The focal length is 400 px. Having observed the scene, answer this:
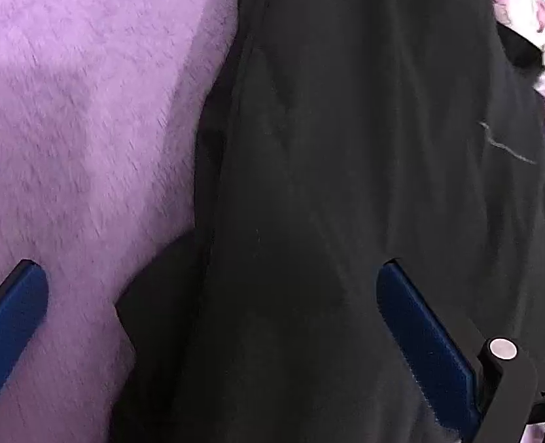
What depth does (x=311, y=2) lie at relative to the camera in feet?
0.477

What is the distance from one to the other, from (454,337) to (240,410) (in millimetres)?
68

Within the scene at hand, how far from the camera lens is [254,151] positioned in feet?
0.418

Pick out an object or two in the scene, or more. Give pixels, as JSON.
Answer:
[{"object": "black garment", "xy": [351, 190]}]

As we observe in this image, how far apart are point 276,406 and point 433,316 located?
5.8 centimetres

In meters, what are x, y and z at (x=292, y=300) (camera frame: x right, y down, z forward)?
(0.007, 0.025, 0.128)

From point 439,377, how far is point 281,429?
59 millimetres

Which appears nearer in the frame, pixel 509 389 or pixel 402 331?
pixel 509 389

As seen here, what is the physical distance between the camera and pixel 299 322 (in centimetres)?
12.8

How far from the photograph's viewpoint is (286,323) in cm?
12.7

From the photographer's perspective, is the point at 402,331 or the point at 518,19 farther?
the point at 518,19

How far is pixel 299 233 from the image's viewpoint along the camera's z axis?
13.0 centimetres

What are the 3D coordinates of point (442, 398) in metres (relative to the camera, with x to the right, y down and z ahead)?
(0.041, 0.042, 0.082)

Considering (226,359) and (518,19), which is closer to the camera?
(226,359)

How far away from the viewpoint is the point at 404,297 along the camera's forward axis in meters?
0.108

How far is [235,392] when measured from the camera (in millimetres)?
118

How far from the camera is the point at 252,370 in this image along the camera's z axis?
121 millimetres

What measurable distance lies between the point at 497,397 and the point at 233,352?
0.079m
